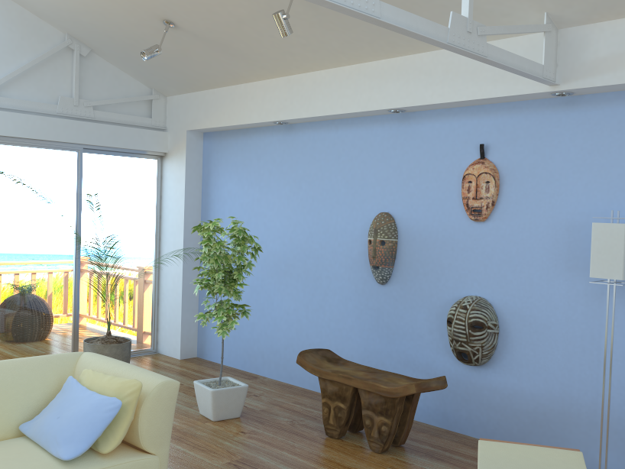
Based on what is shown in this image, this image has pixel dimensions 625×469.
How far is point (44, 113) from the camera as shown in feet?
18.9

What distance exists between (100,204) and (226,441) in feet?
9.66

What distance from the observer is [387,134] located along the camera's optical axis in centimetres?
502

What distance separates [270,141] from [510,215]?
7.72 ft

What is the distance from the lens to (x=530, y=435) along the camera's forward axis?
4.25m

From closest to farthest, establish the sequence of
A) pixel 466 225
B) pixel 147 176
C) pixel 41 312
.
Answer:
pixel 466 225, pixel 41 312, pixel 147 176

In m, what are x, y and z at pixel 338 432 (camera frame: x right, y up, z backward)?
(0.16, -1.27, -4.35)

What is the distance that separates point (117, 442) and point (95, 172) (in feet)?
12.4

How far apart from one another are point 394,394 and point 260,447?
90cm

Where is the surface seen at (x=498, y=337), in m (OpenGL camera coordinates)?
(1.20, -0.66, -4.40)

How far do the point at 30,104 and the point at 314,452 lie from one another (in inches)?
148

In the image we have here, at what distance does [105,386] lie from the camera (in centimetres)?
314

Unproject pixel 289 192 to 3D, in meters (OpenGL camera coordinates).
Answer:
(-0.20, 0.35, -5.74)

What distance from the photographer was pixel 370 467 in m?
3.91

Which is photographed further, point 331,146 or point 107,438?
point 331,146

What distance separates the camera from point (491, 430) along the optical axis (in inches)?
174

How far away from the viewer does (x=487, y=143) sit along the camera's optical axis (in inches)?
175

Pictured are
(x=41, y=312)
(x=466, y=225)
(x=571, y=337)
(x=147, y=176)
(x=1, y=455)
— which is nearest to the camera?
(x=1, y=455)

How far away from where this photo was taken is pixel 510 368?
171 inches

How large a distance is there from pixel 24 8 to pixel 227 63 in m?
1.80

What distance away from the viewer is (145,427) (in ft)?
10.0

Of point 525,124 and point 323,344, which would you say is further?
point 323,344

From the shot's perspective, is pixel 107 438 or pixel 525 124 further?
pixel 525 124
